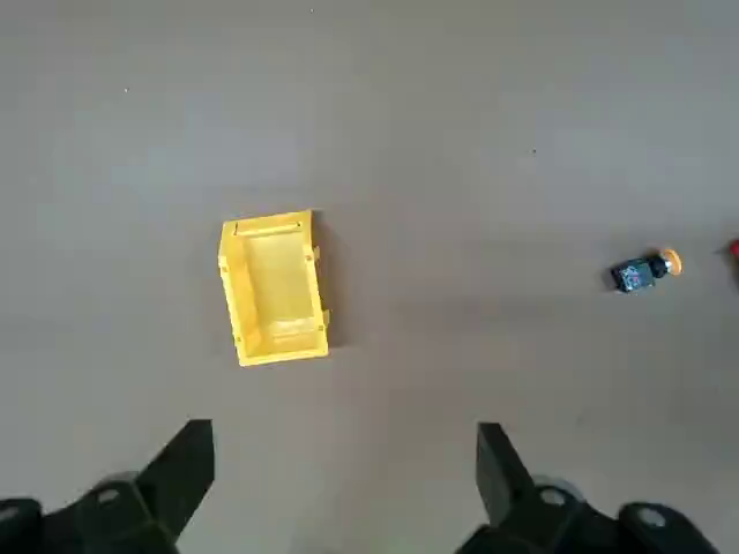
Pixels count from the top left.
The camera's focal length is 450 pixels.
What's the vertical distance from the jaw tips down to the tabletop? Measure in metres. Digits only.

0.467

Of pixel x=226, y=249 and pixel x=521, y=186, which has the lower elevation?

pixel x=521, y=186

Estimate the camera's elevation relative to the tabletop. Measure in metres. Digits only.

0.610

